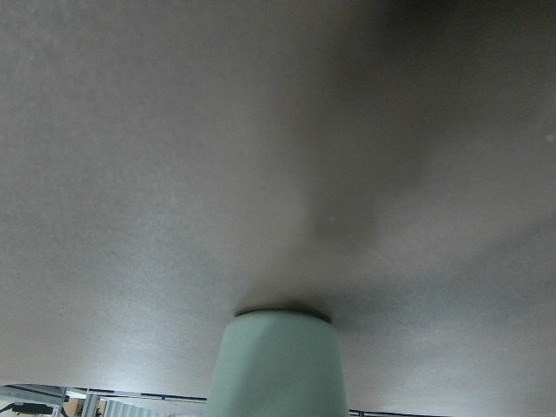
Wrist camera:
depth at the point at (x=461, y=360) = 26.2 cm
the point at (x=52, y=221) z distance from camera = 12.3 cm
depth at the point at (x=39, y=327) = 26.3 cm
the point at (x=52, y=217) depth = 12.0 cm
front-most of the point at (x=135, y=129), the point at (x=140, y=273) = the point at (x=135, y=129)
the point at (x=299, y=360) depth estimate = 17.3 cm
